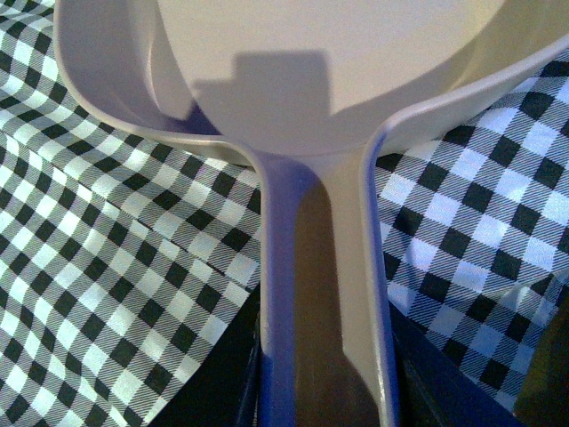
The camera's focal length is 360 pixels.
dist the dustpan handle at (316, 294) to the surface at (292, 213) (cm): 2
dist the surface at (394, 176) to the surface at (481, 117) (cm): 4
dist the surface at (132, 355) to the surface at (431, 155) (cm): 15
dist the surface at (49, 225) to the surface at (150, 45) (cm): 11
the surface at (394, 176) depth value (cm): 15
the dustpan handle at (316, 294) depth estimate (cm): 9
